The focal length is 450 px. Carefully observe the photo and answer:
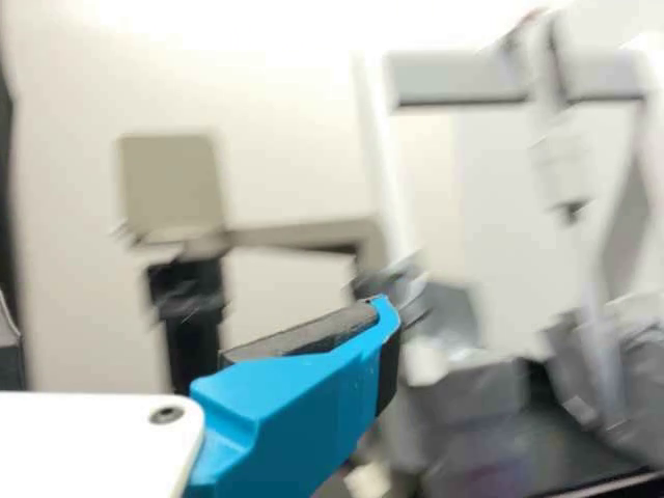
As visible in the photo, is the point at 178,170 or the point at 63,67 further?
the point at 63,67

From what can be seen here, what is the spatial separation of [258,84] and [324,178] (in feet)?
0.81

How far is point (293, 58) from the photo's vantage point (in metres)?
1.00

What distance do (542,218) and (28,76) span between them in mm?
964

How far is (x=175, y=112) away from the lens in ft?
3.13

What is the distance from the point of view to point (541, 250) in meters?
0.58

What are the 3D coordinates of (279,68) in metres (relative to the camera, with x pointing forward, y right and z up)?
(0.994, -0.115, 0.395)

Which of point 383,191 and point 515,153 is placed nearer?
point 383,191

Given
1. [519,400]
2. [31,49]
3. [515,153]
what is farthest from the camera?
[31,49]

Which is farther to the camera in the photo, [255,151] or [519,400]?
[255,151]

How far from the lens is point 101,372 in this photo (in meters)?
0.96

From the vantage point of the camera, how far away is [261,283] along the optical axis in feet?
3.54

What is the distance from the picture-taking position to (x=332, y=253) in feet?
1.13

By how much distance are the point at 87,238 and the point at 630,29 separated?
0.96 meters

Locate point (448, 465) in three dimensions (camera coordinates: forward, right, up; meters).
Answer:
(0.337, 0.086, -0.160)

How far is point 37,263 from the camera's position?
36.77 inches

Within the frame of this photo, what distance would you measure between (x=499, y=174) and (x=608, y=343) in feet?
0.91

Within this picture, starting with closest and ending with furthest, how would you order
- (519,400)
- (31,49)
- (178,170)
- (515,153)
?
(178,170) < (519,400) < (515,153) < (31,49)

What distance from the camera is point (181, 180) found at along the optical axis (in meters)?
0.31

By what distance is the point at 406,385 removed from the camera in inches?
13.36

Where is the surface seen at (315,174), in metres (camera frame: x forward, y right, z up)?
(1.015, -0.036, 0.168)

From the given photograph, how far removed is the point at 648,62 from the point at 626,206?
0.14 meters

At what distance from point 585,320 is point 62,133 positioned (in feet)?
3.17
